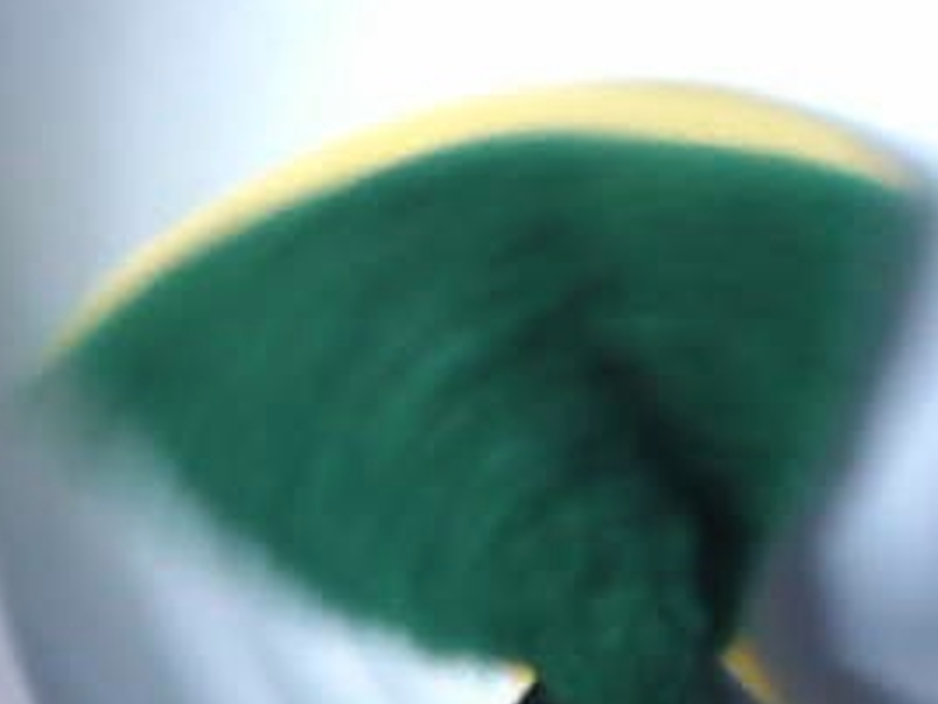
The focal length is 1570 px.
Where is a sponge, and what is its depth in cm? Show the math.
Location: (666, 323)
Edges: (265, 179), (809, 497)
Size in pixels = √((809 − 265)² + (497 − 179)²) = 630 px
Real size ≈ 7.7 cm
Distance = focal length × real size / size in pixels = 1570 × 7.7 / 630 = 19.2 cm
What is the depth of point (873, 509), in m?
0.187
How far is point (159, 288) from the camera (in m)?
0.194
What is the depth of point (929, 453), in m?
0.182
